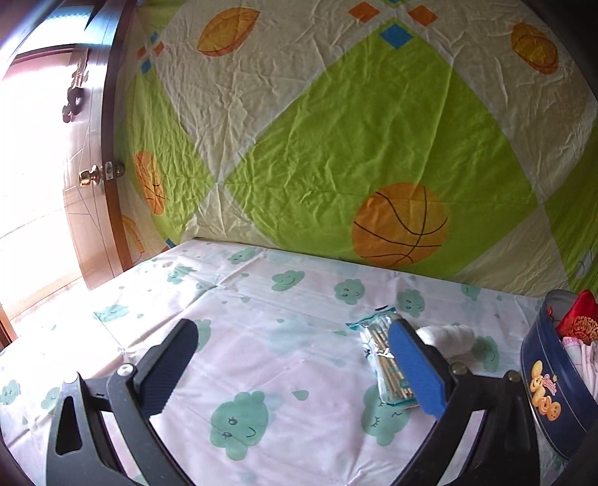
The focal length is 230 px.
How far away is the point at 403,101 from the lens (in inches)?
8.81

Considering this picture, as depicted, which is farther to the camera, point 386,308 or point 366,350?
point 386,308

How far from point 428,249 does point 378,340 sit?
190mm

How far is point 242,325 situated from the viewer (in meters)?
0.252

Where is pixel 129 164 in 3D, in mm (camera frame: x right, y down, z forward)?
(-457, -257, 486)

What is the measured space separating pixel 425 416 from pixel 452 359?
0.260ft

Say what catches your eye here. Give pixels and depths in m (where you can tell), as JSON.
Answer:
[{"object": "round dark-blue metal tin", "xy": [553, 396]}, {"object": "small rolled white cloth", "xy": [450, 336], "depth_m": 0.171}]

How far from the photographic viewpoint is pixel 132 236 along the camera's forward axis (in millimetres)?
639

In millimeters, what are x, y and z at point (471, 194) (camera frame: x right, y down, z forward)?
(247, -85, 237)

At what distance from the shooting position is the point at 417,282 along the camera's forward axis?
0.324 m

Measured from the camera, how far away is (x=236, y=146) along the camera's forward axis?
0.347 meters

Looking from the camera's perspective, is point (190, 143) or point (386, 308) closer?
point (386, 308)

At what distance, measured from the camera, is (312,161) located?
1.024 ft

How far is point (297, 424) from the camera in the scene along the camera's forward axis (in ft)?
0.464

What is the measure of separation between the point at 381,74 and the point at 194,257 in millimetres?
448

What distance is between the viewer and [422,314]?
261 mm

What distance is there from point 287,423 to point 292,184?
311mm

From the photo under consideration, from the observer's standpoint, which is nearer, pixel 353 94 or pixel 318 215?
pixel 353 94
